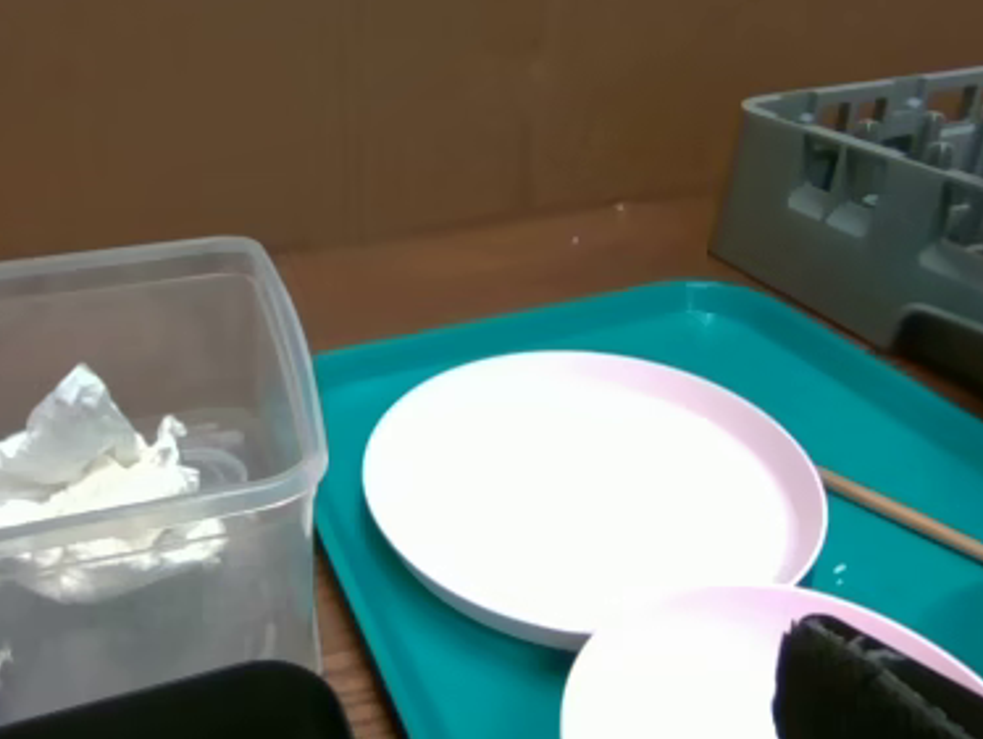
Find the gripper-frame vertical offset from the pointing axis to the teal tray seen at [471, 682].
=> Down: 15.8 centimeters
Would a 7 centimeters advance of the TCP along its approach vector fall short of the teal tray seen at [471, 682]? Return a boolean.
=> True
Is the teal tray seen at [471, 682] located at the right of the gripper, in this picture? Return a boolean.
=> True
